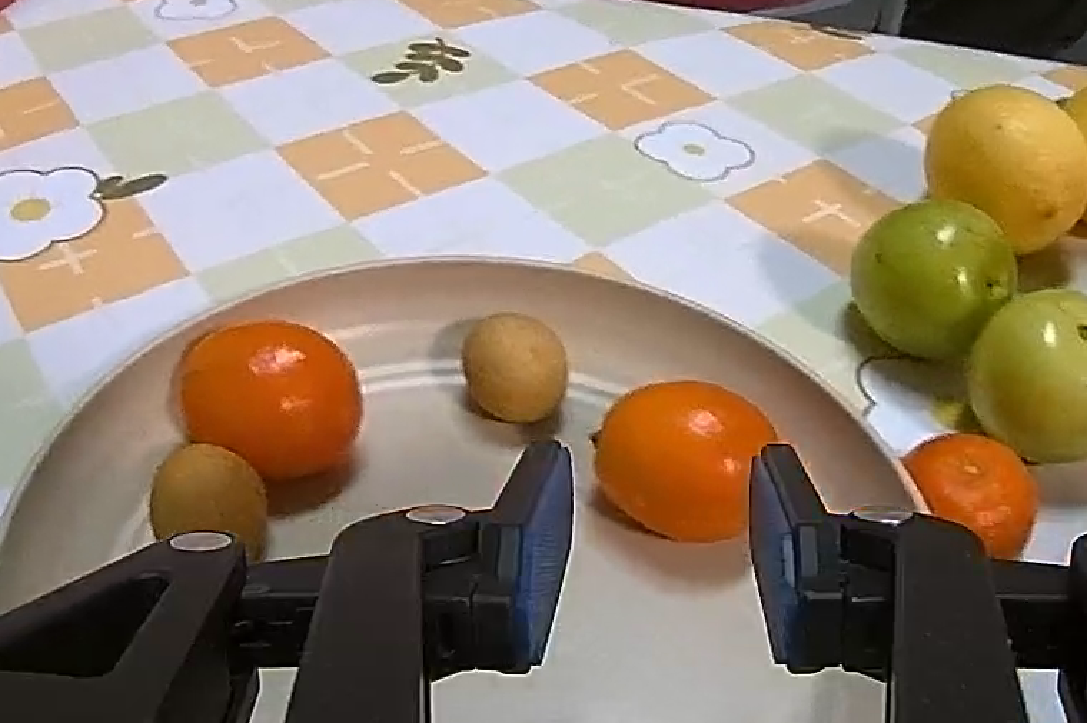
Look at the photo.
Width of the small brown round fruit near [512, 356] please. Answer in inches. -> Around 1 inch
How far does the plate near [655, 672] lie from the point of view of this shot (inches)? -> Around 8 inches
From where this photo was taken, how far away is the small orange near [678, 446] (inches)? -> Around 9 inches
